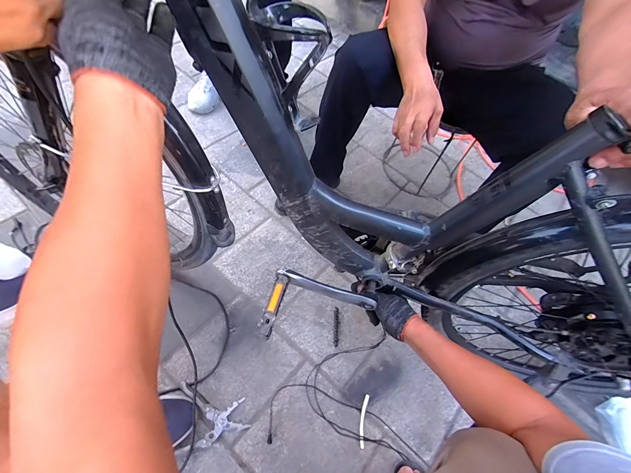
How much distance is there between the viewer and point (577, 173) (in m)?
0.33

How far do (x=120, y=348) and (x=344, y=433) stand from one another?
2.148 ft

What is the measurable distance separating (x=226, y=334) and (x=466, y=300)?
782 millimetres

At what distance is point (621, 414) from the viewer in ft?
2.55

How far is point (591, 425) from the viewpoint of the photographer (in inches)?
30.60

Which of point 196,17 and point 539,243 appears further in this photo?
point 539,243

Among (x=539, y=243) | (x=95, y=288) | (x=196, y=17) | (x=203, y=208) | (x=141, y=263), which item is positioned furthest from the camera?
(x=203, y=208)

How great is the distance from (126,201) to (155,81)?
4.82 inches

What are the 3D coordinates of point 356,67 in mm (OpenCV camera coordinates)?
(88, -366, 645)

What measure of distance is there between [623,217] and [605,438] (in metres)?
0.76

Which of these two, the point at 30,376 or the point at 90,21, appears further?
the point at 90,21

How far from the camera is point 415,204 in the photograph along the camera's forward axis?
105.1 centimetres

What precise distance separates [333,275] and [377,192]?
0.38 metres

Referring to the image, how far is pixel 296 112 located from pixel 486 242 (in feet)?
1.16

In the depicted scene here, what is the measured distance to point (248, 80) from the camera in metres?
0.34

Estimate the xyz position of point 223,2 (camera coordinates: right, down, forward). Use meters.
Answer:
(-0.090, -0.228, 0.291)

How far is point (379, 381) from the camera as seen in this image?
29.83 inches

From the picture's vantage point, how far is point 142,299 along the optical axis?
0.23 meters

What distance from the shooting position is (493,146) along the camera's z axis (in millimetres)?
762

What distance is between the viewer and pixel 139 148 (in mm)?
261

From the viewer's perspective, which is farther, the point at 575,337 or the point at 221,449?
the point at 221,449

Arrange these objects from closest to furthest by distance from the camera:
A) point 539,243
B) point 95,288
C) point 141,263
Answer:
1. point 95,288
2. point 141,263
3. point 539,243

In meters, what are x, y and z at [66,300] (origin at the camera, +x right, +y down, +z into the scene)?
(-0.157, 0.040, 0.188)
